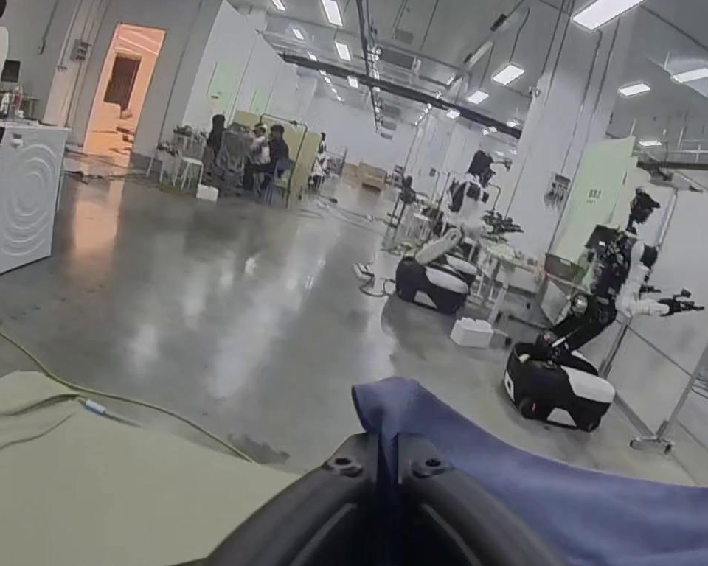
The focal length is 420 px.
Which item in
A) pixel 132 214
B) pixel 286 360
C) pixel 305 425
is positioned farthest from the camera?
pixel 132 214

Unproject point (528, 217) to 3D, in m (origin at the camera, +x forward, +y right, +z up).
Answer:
(5.576, 2.482, 0.932)

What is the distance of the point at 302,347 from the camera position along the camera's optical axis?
2493 mm

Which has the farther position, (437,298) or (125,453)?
(437,298)

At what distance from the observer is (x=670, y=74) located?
5660mm

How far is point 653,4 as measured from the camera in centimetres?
455.3

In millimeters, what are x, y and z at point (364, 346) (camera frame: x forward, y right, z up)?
(2756, 68, -423)

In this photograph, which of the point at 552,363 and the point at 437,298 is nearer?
the point at 552,363

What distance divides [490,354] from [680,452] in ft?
5.619

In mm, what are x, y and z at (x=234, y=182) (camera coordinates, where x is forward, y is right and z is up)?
(6420, -1934, 1585)

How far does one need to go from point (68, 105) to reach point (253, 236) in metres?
4.773

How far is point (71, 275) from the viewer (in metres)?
2.258

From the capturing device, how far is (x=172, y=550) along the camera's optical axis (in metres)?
0.565

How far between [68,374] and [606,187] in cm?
414.4

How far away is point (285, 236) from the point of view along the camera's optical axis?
488.8 centimetres

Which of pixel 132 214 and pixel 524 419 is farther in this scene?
pixel 132 214

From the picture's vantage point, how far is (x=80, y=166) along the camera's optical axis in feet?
16.286

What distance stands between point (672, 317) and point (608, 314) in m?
0.755

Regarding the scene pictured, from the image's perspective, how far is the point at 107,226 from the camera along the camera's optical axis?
328.9 centimetres

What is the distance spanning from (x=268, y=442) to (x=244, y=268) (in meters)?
2.124

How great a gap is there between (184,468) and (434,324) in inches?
116.68

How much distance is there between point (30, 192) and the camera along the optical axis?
1.930 metres

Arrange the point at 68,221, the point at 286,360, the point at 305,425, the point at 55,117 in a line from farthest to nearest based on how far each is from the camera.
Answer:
the point at 55,117
the point at 68,221
the point at 286,360
the point at 305,425
